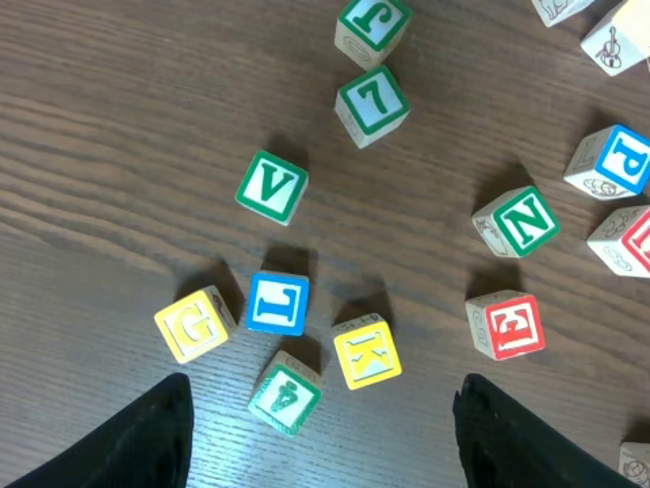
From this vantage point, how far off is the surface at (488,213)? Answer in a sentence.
The picture puts the surface at (488,213) at a depth of 9.7 in.
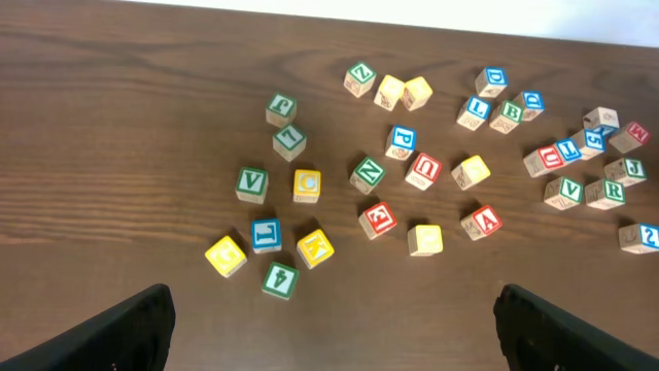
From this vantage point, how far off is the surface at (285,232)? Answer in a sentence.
The picture puts the surface at (285,232) at a depth of 15.4 in.
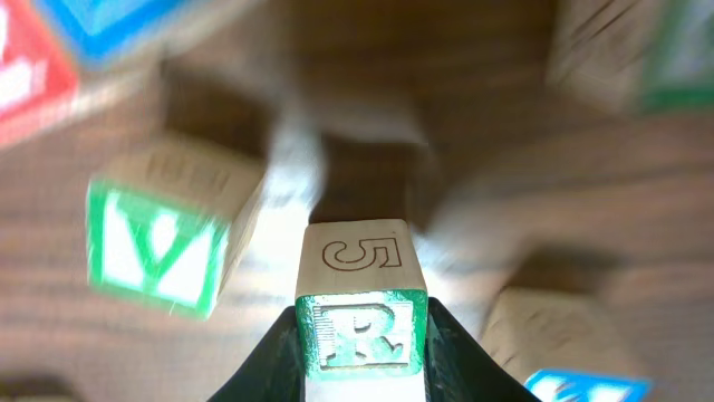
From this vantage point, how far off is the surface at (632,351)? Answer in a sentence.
The picture puts the surface at (632,351) at a depth of 5.0 in.
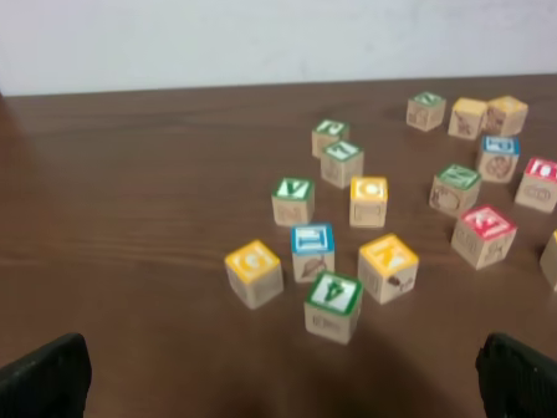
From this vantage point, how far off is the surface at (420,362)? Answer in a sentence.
The picture puts the surface at (420,362) at a depth of 9.7 in.
